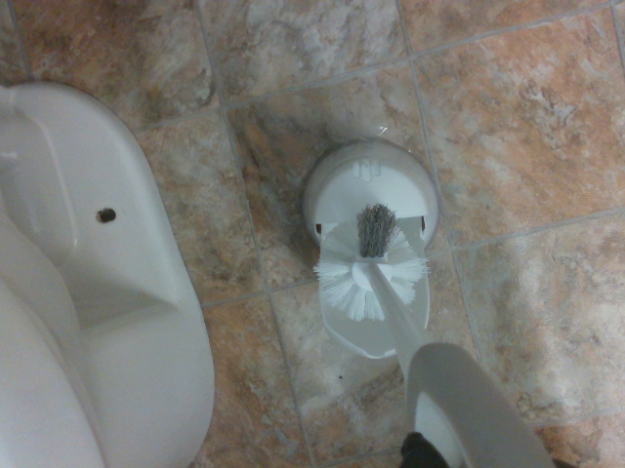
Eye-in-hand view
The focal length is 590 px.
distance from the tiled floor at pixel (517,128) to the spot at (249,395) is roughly 38.0 cm
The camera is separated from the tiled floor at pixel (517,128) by 56.9 cm.
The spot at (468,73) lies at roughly 56.9 cm from the camera.
